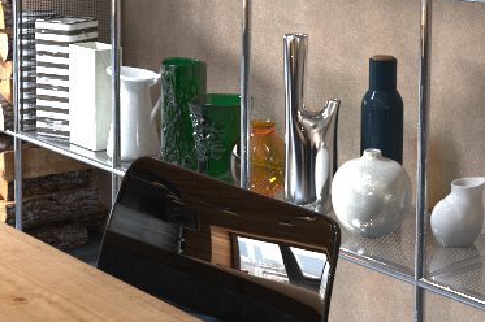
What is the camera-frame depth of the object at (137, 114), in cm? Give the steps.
Edges: (132, 67), (132, 161)
Physical span across the line of sight ≈ 26.2 cm
Span in the image = 161 - 67 = 94 px
Focal length ≈ 1150 px
Depth = focal length × physical span / span in the image = 1150 × 26.2 / 94 = 320.5 cm
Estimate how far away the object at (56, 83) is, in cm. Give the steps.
Edges: (65, 16), (65, 136)
Physical span across the line of sight ≈ 36.2 cm
Span in the image = 136 - 16 = 120 px
Depth = focal length × physical span / span in the image = 1150 × 36.2 / 120 = 346.9 cm
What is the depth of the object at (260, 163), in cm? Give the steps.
Edges: (261, 119), (261, 194)
Physical span across the line of sight ≈ 18.3 cm
Span in the image = 194 - 119 = 75 px
Depth = focal length × physical span / span in the image = 1150 × 18.3 / 75 = 280.6 cm
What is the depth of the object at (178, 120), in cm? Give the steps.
Edges: (183, 57), (183, 167)
Physical span across the line of sight ≈ 29.1 cm
Span in the image = 167 - 57 = 110 px
Depth = focal length × physical span / span in the image = 1150 × 29.1 / 110 = 304.2 cm
